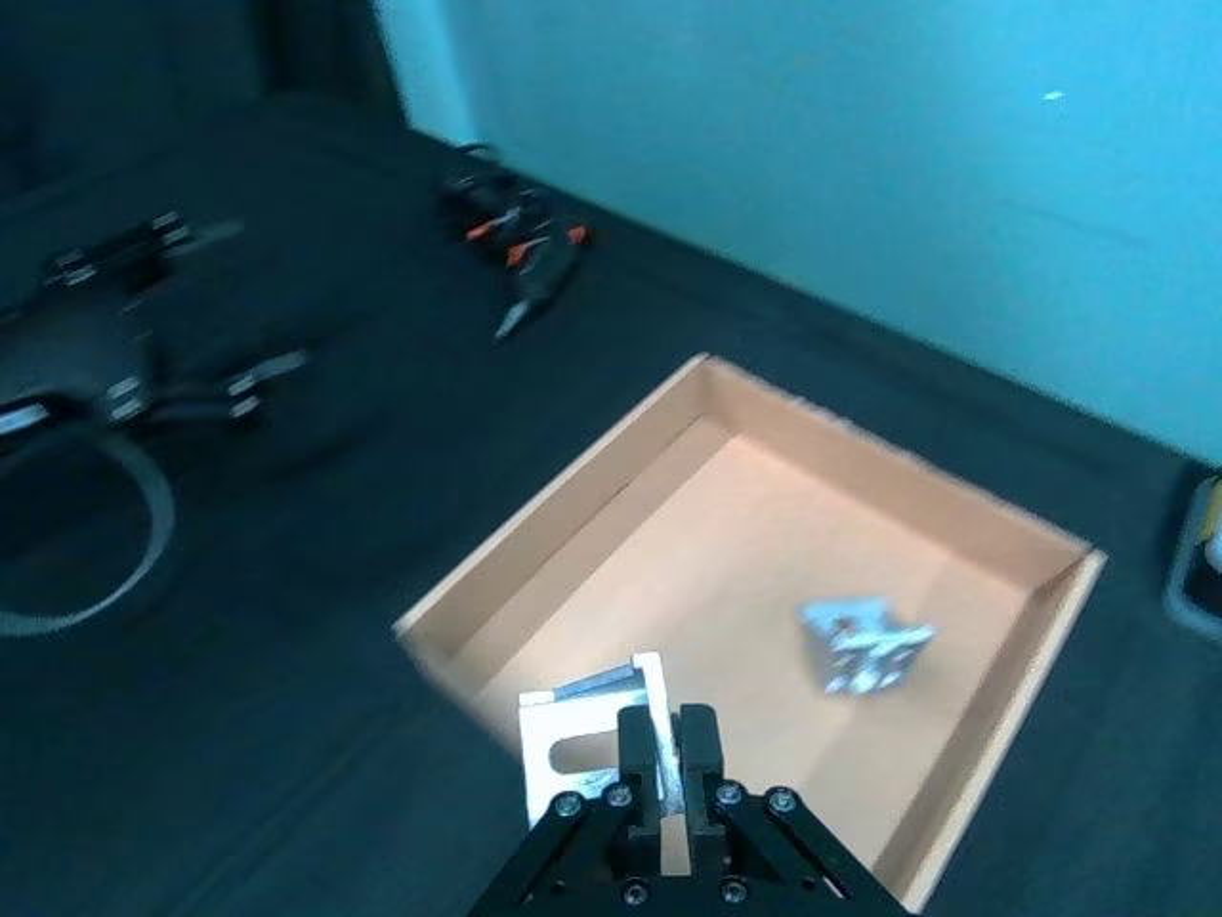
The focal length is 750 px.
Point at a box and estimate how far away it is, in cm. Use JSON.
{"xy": [732, 505], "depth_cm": 37.3}
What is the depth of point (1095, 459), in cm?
38.5
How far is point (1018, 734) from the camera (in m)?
0.296
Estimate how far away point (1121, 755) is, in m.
0.289
